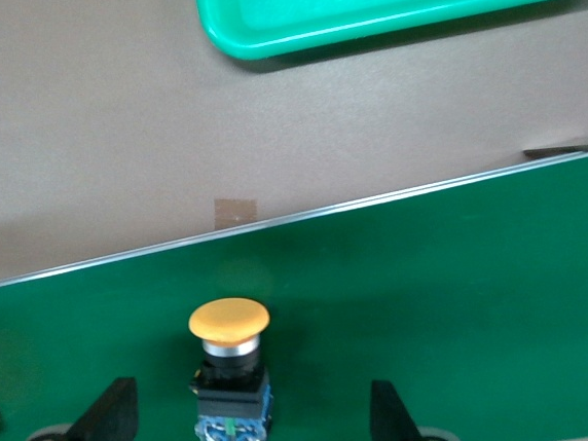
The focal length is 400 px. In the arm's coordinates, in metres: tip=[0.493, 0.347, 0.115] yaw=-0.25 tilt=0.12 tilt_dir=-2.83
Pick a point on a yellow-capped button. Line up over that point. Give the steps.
Yellow-capped button: pixel (225, 322)
Where the gripper would land: (272, 341)
Gap right in the image ≈ -0.020 m
Gap up in the image ≈ 0.020 m
Image right, in the arm's axes = (cos(yaw), sin(yaw)) = (cos(-0.25), sin(-0.25)) = (0.969, -0.247)
Image up, in the arm's axes = (-sin(yaw), cos(yaw)) = (0.247, 0.969)
Move = gap right · image right + gap up · image up = -0.020 · (0.969, -0.247) + 0.020 · (0.247, 0.969) = (-0.014, 0.024) m
New position = tip + move = (0.493, 0.347) + (-0.014, 0.024) = (0.479, 0.371) m
Distance to move = √((-0.014)² + 0.024²) = 0.028 m
Already lined up (within 0.02 m)? 0.028 ≥ 0.02, so no
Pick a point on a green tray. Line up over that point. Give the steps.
Green tray: pixel (248, 28)
Where the gripper would land: (272, 341)
Gap right in the image ≈ -0.020 m
Gap up in the image ≈ 0.175 m
Image right, in the arm's axes = (cos(yaw), sin(yaw)) = (cos(-0.25), sin(-0.25)) = (0.969, -0.247)
Image up, in the arm's axes = (-sin(yaw), cos(yaw)) = (0.247, 0.969)
Move = gap right · image right + gap up · image up = -0.020 · (0.969, -0.247) + 0.175 · (0.247, 0.969) = (0.024, 0.175) m
New position = tip + move = (0.493, 0.347) + (0.024, 0.175) = (0.517, 0.522) m
Distance to move = √(0.024² + 0.175²) = 0.177 m
Already lined up (within 0.02 m)? 0.177 ≥ 0.02, so no
